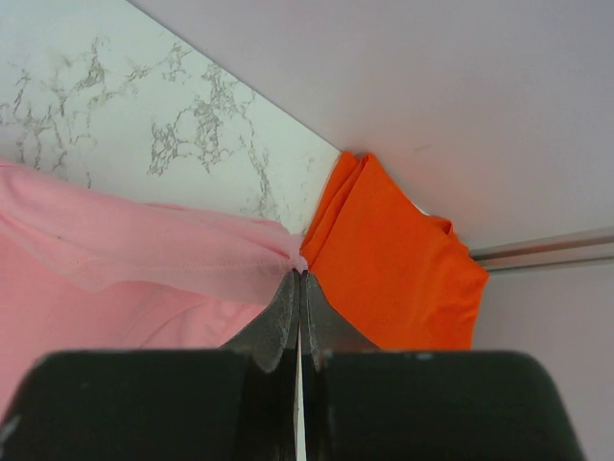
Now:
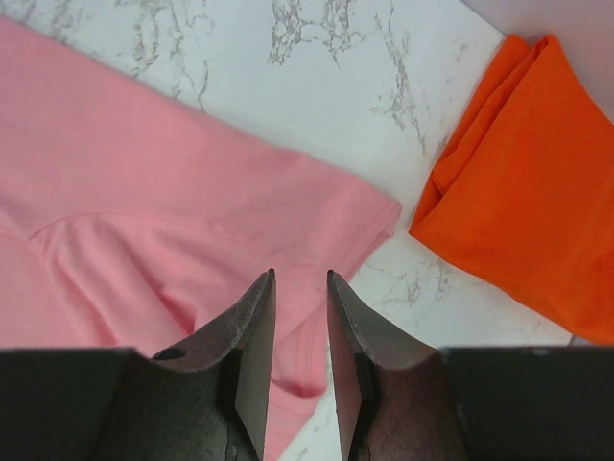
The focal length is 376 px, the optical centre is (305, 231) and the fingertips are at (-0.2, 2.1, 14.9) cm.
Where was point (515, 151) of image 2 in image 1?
[357, 237]
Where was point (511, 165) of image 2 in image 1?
[355, 248]
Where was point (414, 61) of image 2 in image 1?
[274, 171]
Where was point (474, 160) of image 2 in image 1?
[326, 246]
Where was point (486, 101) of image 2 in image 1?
[332, 200]
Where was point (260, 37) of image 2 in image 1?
[140, 153]
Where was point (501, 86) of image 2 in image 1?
[341, 189]
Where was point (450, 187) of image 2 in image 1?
[310, 269]
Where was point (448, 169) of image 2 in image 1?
[308, 254]
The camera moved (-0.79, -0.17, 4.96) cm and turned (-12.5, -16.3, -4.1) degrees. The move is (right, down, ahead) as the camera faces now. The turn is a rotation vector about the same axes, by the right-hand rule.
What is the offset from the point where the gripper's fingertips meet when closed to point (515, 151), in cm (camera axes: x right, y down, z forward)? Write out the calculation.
Same point in image 1: (357, 237)
Lens distortion: small, but the parallax is too slight for a reliable depth
Depth by eye ≈ 29.7 cm
Right of the camera ≈ 16.8 cm
Down from the camera ≈ -6.4 cm
Offset = (right, down, depth) - fingertips = (16.8, -6.4, 29.7) - (-0.2, 2.1, 14.9) = (17.0, -8.5, 14.8) cm
Between the fingers? no
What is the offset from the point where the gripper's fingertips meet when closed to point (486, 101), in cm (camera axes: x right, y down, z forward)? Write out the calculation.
Same point in image 1: (332, 200)
Lens distortion: small, but the parallax is too slight for a reliable depth
Depth by eye ≈ 30.7 cm
Right of the camera ≈ 15.0 cm
Down from the camera ≈ -10.7 cm
Offset = (right, down, depth) - fingertips = (15.0, -10.7, 30.7) - (-0.2, 2.1, 14.9) = (15.2, -12.8, 15.8) cm
Between the fingers? no
